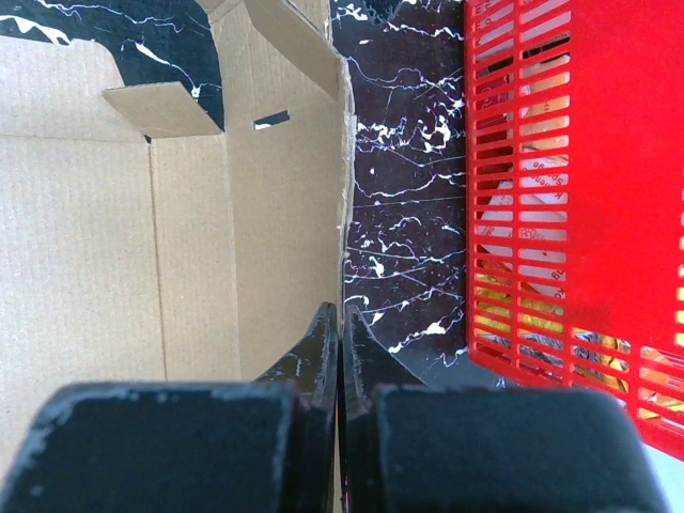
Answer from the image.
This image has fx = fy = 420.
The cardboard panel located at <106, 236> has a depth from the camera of 23.1 cm.
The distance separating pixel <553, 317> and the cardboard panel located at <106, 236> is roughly 33.4 cm.
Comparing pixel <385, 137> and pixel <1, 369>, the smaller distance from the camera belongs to pixel <1, 369>.
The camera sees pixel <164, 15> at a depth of 24.2 cm.
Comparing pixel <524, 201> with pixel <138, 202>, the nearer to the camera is pixel <138, 202>.
